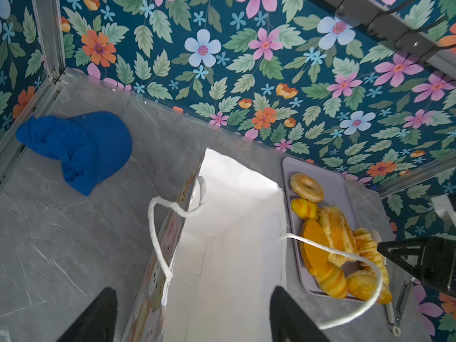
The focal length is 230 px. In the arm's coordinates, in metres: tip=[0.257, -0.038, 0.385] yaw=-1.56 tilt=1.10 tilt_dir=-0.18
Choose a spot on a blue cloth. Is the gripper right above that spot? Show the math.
Blue cloth: at (88, 141)
Going straight down, the gripper lands at: (115, 328)
Error right in the image ~ -0.114 m
Error up in the image ~ 0.299 m
Image right, in the arm's axes = (cos(yaw), sin(yaw)) = (cos(-1.56), sin(-1.56)) = (0.011, -1.000)
Image up, in the arm's axes = (-sin(yaw), cos(yaw)) = (1.000, 0.011)
Move = error right * image right + error up * image up = -0.114 * (0.011, -1.000) + 0.299 * (1.000, 0.011) = (0.298, 0.117) m
Target = tip + move = (0.257, -0.038) + (0.298, 0.117) = (0.555, 0.079) m
Distance to move = sqrt(0.298**2 + 0.117**2) = 0.320 m
Lined up (within 0.02 m)? 0.320 >= 0.02, so no
